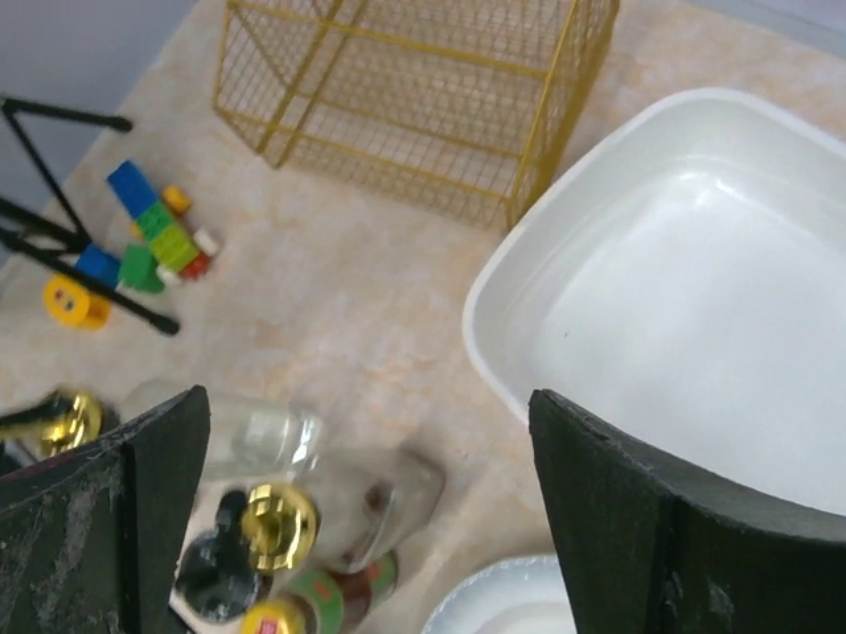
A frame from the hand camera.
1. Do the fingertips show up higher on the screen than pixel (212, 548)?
yes
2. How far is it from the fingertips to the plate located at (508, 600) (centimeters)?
32.7
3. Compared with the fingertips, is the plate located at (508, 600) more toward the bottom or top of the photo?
bottom
